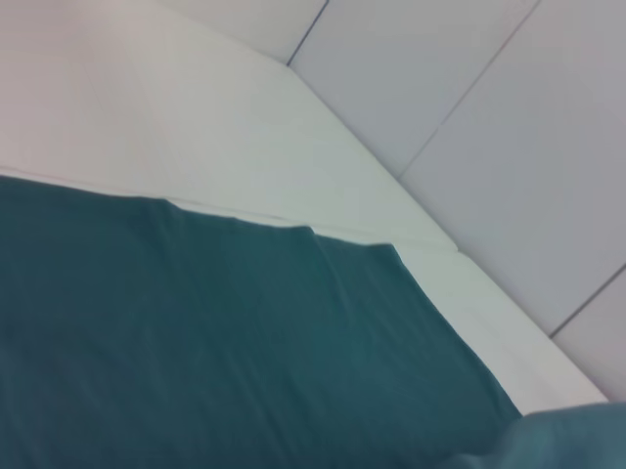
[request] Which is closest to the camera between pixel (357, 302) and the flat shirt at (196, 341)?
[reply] The flat shirt at (196, 341).
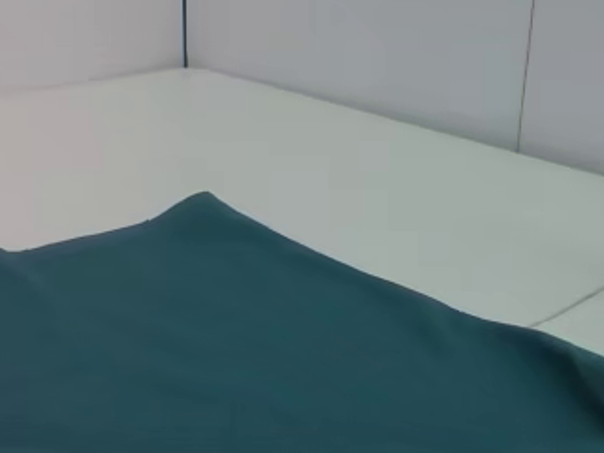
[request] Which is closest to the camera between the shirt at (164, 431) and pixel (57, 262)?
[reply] The shirt at (164, 431).
